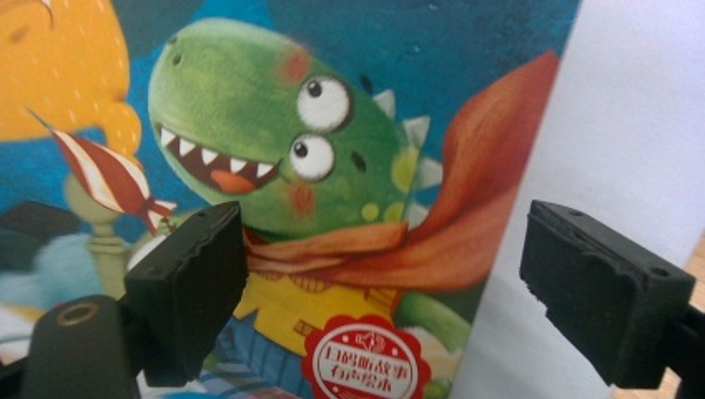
**Question:** how far away is the spot at pixel <130, 108> from the camera in this shot
Give it in centimeters. Tell me briefly.
**Answer:** About 11.6 centimeters from the camera.

**Question:** Which is closer: the spot at pixel <354, 288>, the spot at pixel <183, 296>? Tell me briefly.
**Answer:** Closer: the spot at pixel <183, 296>

**Question:** Looking at this photo, what's the depth of the spot at pixel <110, 243> (centimeters)? Tell me briefly.
**Answer:** 12.9 centimeters.

**Question:** Estimate how far the spot at pixel <110, 243> lies from the spot at pixel <300, 328> in the physical scene. Give it in centimeters. Answer in a sentence.
**Answer:** My estimate is 7.6 centimeters.

**Question:** Is it more than 6 centimeters from the camera to the spot at pixel <238, 339>? (yes/no)
**Answer:** Yes.

**Question:** From this vantage point, how far off is the spot at pixel <300, 328> (centimeters)? Tell me briefly.
**Answer:** Somewhere near 11.5 centimeters.

**Question:** depth of the spot at pixel <398, 233>
Give it in centimeters. Answer in a sentence.
**Answer:** Its depth is about 10.8 centimeters.

